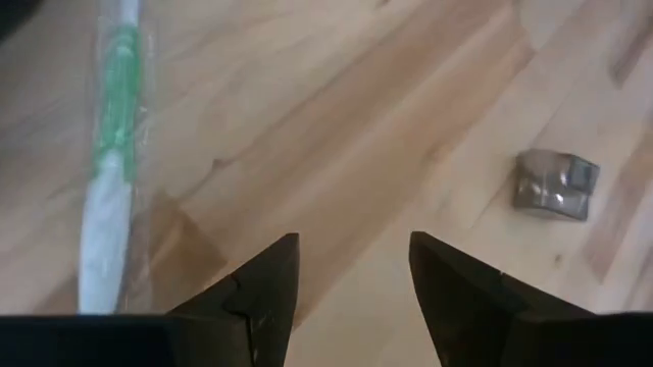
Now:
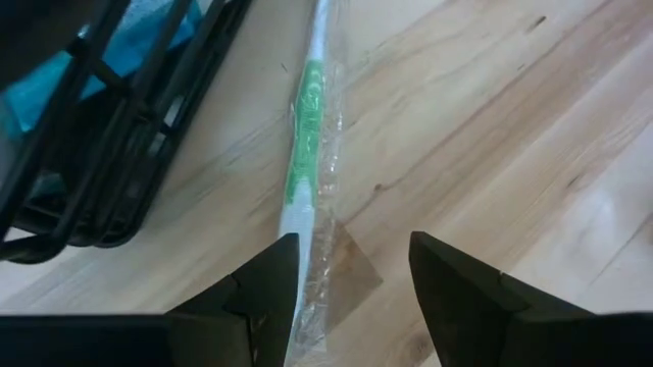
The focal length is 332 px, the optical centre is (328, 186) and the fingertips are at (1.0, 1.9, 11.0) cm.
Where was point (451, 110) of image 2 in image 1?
[297, 82]
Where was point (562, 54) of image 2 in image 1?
[413, 31]
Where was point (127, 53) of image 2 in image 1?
out of view
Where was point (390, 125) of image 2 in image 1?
[227, 96]
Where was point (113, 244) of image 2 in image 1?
out of view
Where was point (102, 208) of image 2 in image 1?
out of view
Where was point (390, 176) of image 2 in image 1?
[231, 150]
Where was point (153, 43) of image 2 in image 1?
out of view
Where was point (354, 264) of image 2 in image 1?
[192, 245]
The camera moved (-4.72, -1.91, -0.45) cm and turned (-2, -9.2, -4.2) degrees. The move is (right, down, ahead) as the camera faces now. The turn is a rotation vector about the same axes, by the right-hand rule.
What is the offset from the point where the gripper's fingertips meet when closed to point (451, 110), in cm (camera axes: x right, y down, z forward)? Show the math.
In image 1: (297, 82)
Lens distortion: small
Corrected for the turn = (297, 82) rotated by (2, 9.2, 4.2) degrees = (359, 69)
Parallax in x = 359 - 451 = -92 px
Pixels from centre = 359 - 328 = 31 px
Depth = (focal length * move right - pixels from centre * move ahead) / parallax = (332 * (-4.72) - 31 * (-0.45)) / (-92) = (-1567.04 - (-13.95)) / (-92) = -1553.09 / (-92) = 16.9 cm
Right of the camera = (x - centre x) * depth / focal length = (451 - 328) * 16.9 / 332 = 6.3 cm
Down from the camera = (y - centre y) * depth / focal length = (110 - 186) * 16.9 / 332 = -3.9 cm
Offset = (right, down, depth) - fingertips = (6.3, -3.9, 16.9) - (1.0, 1.9, 11.0) = (5.3, -5.8, 5.9) cm
Between the fingers? no
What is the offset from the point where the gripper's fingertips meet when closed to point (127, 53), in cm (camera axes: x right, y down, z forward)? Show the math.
In image 1: out of view, so can't triangulate
Depth ~ 10.8 cm
Right of the camera ~ -6.7 cm
Down from the camera ~ -4.4 cm
Offset = (right, down, depth) - fingertips = (-6.7, -4.4, 10.8) - (1.0, 1.9, 11.0) = (-7.7, -6.3, -0.2) cm
Between the fingers? no
